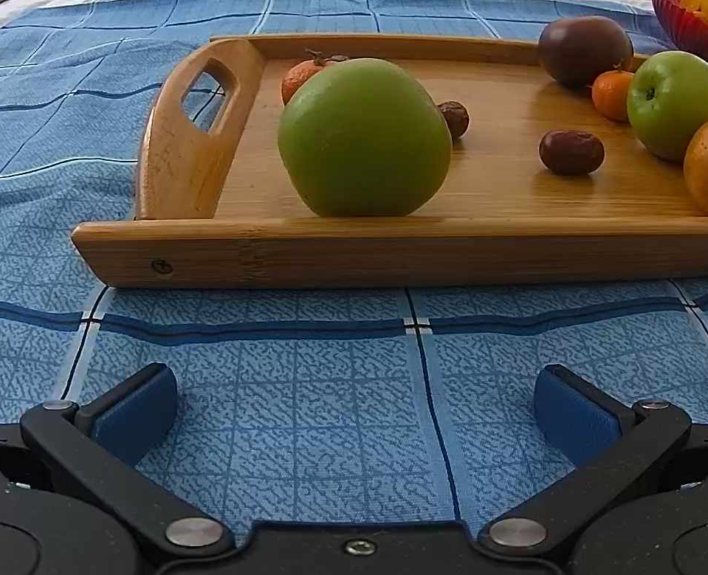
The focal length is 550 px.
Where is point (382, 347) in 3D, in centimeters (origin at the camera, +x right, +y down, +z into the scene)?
(0.9, 1.8, 16.8)

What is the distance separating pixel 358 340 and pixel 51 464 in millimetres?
106

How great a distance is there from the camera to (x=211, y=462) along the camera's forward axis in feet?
0.440

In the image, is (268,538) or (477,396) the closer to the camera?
(268,538)

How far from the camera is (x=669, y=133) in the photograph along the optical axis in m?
0.236

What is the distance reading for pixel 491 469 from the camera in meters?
0.132

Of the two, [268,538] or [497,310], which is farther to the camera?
[497,310]

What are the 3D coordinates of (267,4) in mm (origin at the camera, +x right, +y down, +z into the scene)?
(-92, -296, 520)

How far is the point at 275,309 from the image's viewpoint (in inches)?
7.11

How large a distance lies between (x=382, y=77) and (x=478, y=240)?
63mm

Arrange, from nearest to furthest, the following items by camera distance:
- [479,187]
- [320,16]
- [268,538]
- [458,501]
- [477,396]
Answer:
[268,538] < [458,501] < [477,396] < [479,187] < [320,16]

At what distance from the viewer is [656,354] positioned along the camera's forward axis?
6.43 inches

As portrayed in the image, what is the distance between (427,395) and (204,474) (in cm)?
6.5

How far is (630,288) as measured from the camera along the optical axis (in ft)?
0.618

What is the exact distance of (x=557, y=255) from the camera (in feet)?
0.596

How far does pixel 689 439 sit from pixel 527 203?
0.157 meters

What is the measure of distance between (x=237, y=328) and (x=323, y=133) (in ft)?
0.224

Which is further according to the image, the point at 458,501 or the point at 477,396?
the point at 477,396

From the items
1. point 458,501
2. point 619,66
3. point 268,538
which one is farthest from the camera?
point 619,66

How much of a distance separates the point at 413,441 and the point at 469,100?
0.236 meters

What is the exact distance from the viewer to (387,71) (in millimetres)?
177

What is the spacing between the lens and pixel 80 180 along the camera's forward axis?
0.231m

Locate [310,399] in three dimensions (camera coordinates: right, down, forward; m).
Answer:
(-0.012, 0.031, 0.152)
